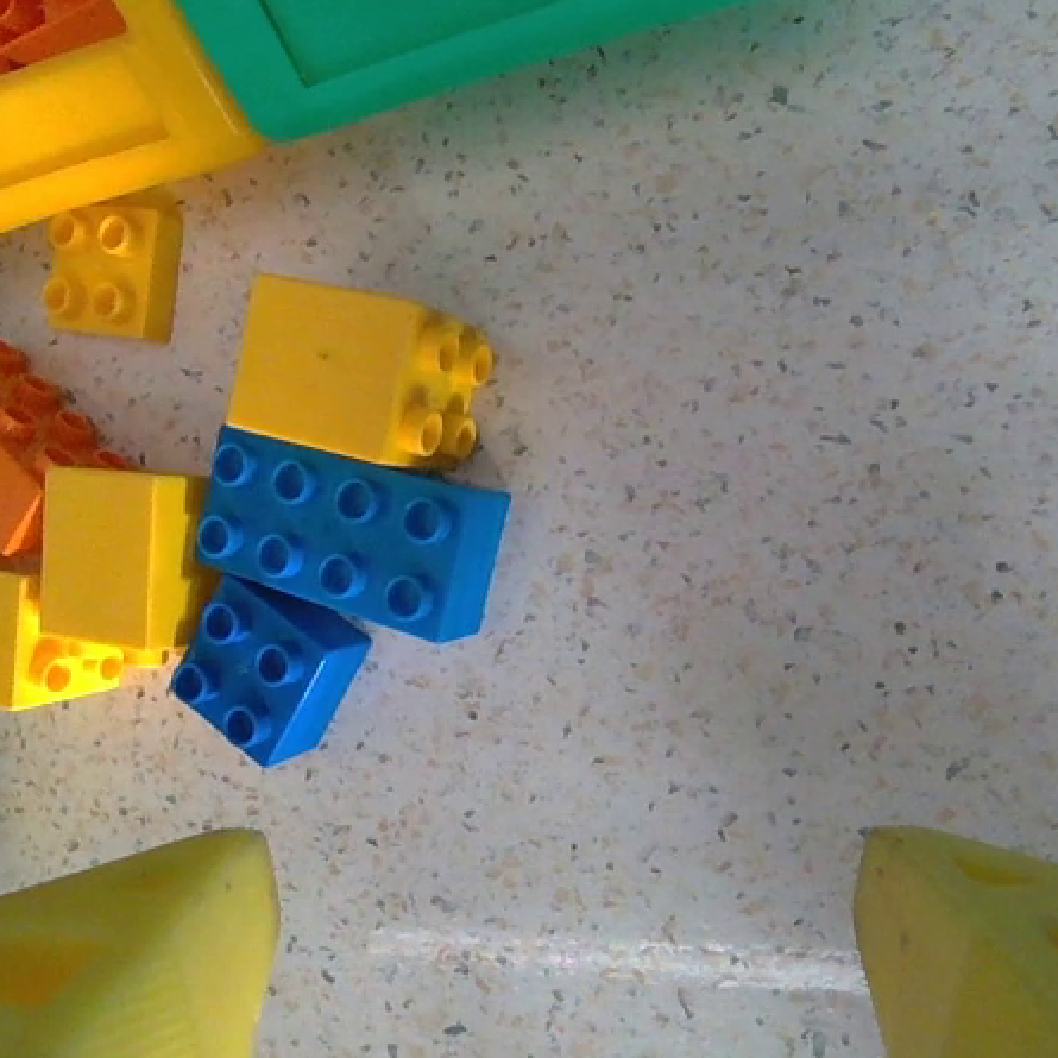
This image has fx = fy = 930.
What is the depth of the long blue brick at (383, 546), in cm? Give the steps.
True span ≈ 6.4 cm
Edge pixels: (208, 505), (490, 571)
Span in the image = √((490 - 208)² + (571 - 505)²) = 290 px
Distance from the camera = focal length · true span / span in the image = 930 · 6.4 / 290 = 20.5 cm
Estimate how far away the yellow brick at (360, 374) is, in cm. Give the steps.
True span ≈ 4.8 cm
Edge pixels: (240, 350), (471, 397)
Span in the image = √((471 - 240)² + (397 - 350)²) = 236 px
Distance from the camera = focal length · true span / span in the image = 930 · 4.8 / 236 = 18.9 cm
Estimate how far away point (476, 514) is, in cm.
18.9
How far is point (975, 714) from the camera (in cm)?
17.1
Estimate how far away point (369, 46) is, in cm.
17.0
